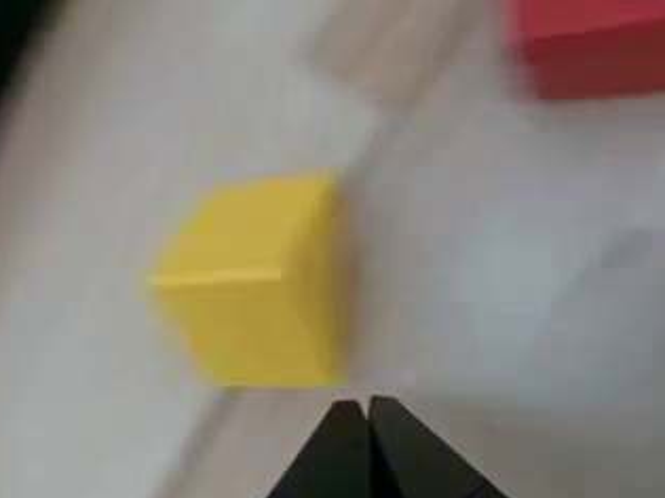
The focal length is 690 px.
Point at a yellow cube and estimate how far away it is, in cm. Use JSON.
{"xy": [256, 277], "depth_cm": 12.1}
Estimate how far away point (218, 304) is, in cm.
12.7
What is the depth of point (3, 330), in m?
0.19
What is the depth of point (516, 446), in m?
0.12
